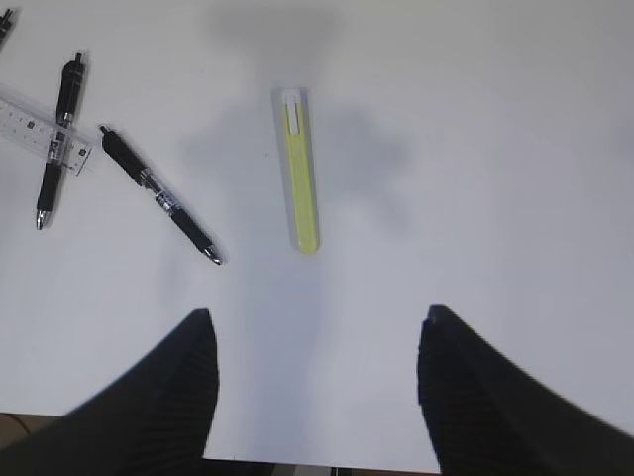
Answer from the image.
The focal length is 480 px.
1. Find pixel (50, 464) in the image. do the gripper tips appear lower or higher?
higher
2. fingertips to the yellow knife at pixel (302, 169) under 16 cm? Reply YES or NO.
NO
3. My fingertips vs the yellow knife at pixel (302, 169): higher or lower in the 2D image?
lower
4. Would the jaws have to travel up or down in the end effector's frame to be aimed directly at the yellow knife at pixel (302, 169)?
down
